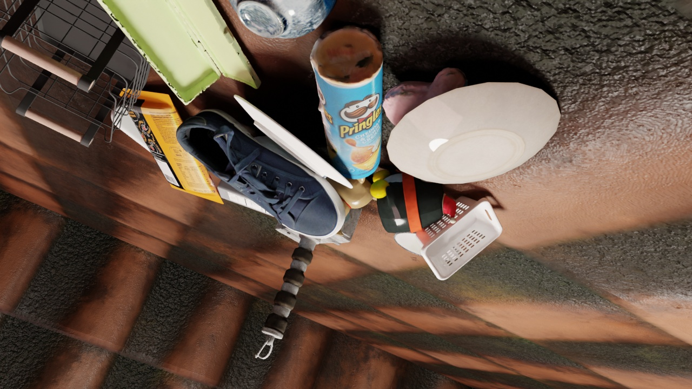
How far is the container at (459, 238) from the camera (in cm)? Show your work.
Edge pixels: (425, 261), (491, 205)
Real size across the view: about 13.4 cm
Size in pixels = sqrt((491 - 425)^2 + (261 - 205)^2) = 87 px
Focal length: about 500 px
Depth = focal length * real size / size in pixels = 500 * 13.4 / 87 = 77.0 cm
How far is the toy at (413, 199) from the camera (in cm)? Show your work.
Edge pixels: (376, 203), (456, 203)
Real size across the view: about 12.0 cm
Size in pixels = 456 - 376 = 80 px
Depth = focal length * real size / size in pixels = 500 * 12.0 / 80 = 75.0 cm
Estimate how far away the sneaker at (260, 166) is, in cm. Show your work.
Edge pixels: (187, 119), (340, 230)
Real size across the view: about 28.6 cm
Size in pixels = sqrt((340 - 187)^2 + (230 - 119)^2) = 189 px
Depth = focal length * real size / size in pixels = 500 * 28.6 / 189 = 75.7 cm
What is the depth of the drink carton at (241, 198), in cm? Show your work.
Edge pixels: (219, 181), (272, 216)
Real size across the view: about 13.3 cm
Size in pixels = sqrt((272 - 219)^2 + (216 - 181)^2) = 64 px
Depth = focal length * real size / size in pixels = 500 * 13.3 / 64 = 103.9 cm
